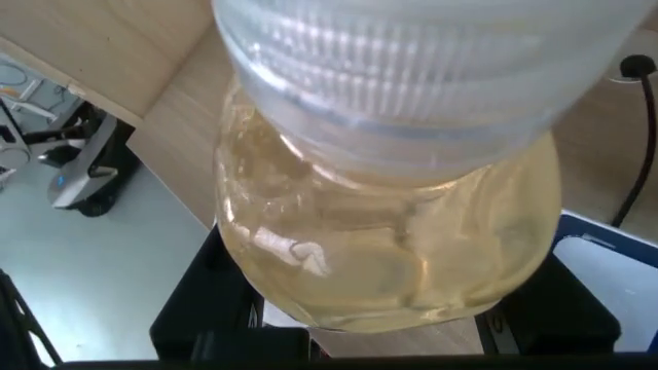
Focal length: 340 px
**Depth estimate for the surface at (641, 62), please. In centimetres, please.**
It's 31 centimetres away.

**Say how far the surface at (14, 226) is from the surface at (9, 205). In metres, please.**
Somewhere around 0.22 metres.

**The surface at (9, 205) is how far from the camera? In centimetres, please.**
The camera is 205 centimetres from the surface at (9, 205).

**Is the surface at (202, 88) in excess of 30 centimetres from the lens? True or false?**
true

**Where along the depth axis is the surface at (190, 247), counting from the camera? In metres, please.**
Roughly 1.39 metres from the viewpoint.

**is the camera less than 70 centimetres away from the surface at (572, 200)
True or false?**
true

